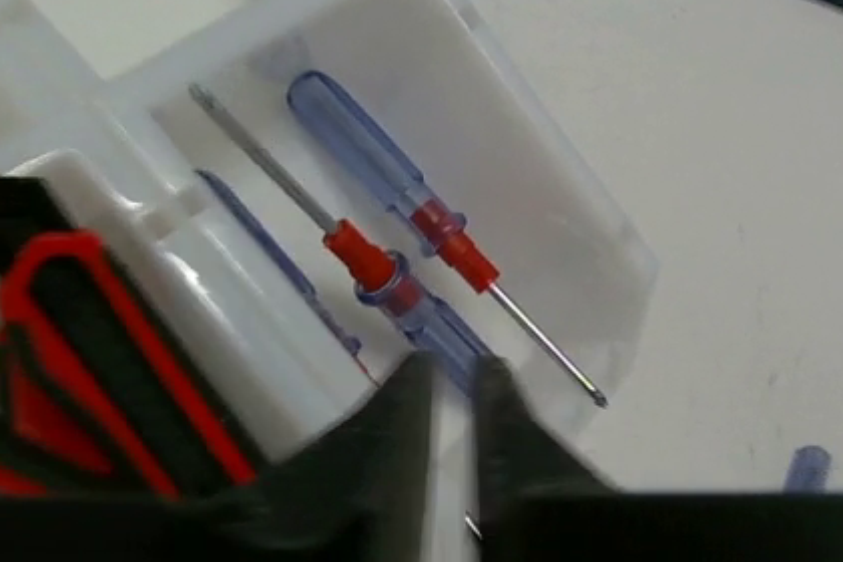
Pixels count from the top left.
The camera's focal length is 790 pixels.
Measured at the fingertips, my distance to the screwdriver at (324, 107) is 16.8 cm.
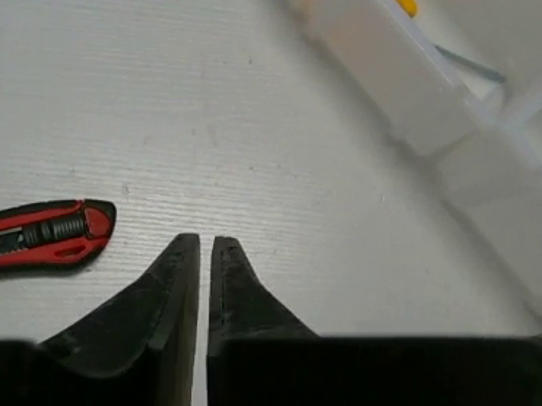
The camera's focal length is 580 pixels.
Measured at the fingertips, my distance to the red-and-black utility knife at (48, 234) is 18.0 cm.
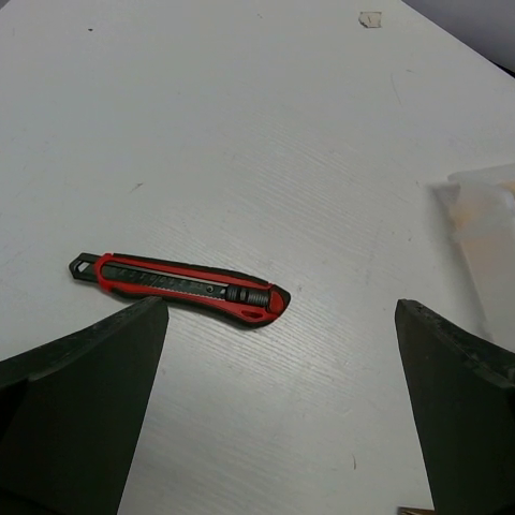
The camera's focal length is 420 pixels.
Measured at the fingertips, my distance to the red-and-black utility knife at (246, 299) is 17.1 cm.
